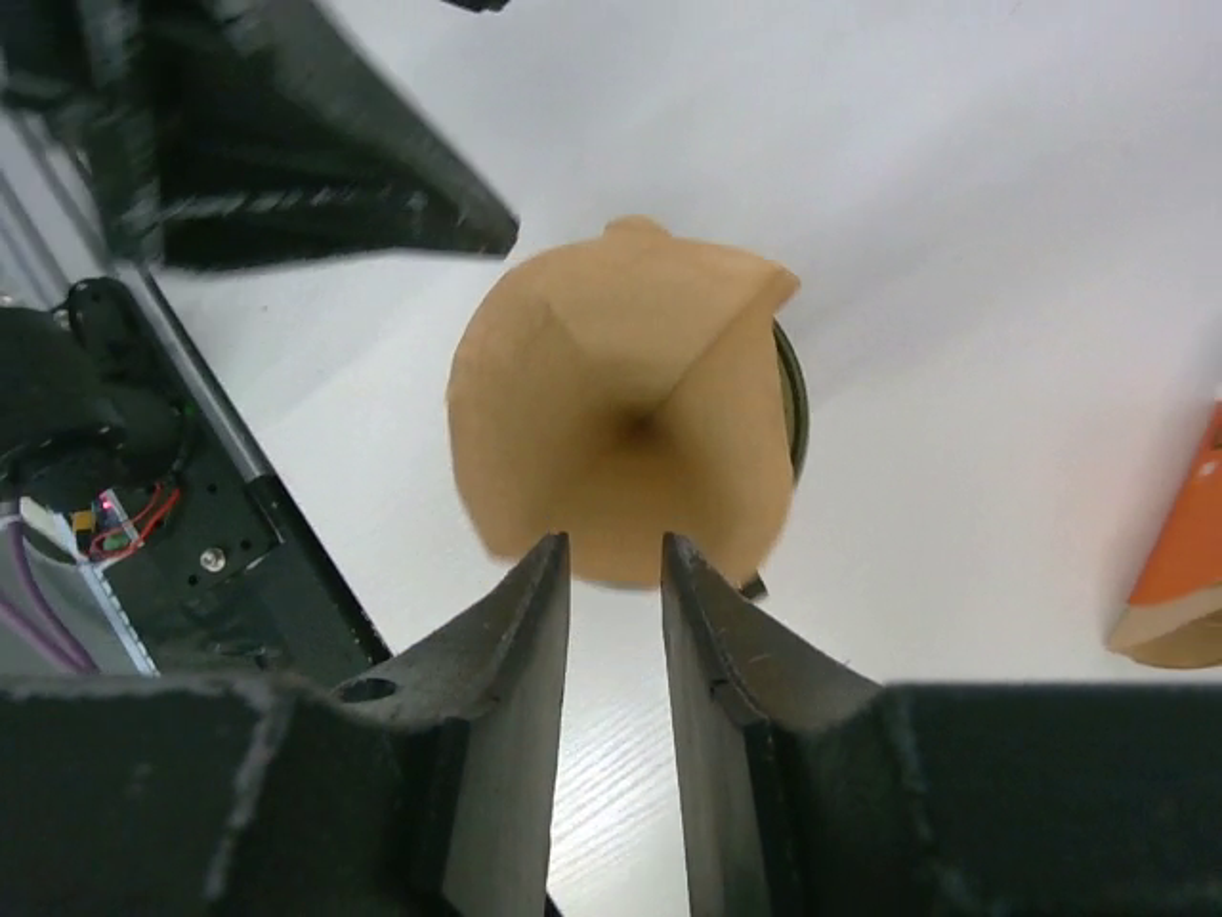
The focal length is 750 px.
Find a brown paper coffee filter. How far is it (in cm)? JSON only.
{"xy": [617, 409], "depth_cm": 27.8}
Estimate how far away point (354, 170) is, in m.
0.152
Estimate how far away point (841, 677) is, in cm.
7.8
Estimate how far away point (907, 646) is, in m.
0.428
